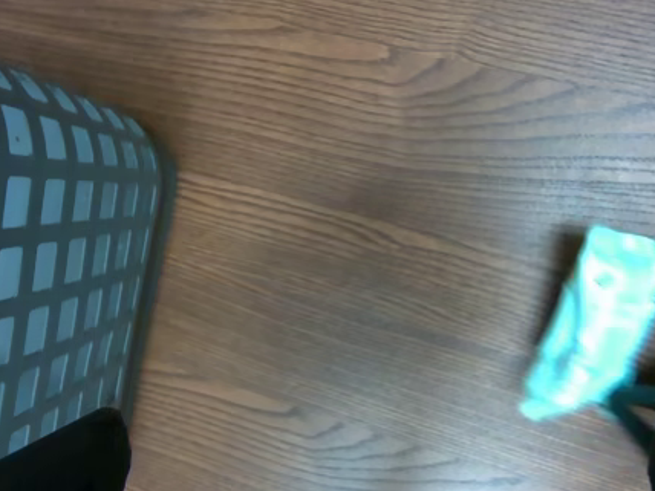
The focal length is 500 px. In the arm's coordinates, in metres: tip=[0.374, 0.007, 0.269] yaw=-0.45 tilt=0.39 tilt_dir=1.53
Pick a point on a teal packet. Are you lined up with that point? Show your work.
Teal packet: pixel (617, 285)
Spot straight below the gripper: (439, 272)
Gap right in the image: about 0.115 m
Gap up in the image: about -0.001 m
Image right, in the arm's axes = (cos(yaw), sin(yaw)) = (cos(-0.45), sin(-0.45)) = (0.900, -0.435)
Image up, in the arm's axes = (-sin(yaw), cos(yaw)) = (0.435, 0.900)
Move = gap right * image right + gap up * image up = 0.115 * (0.900, -0.435) + (-0.001) * (0.435, 0.900) = (0.103, -0.051) m
New position = tip + move = (0.374, 0.007) + (0.103, -0.051) = (0.477, -0.044) m
Distance to move = sqrt(0.103^2 + (-0.051)^2) = 0.115 m
Lined up (within 0.02 m)? 0.115 >= 0.02, so no
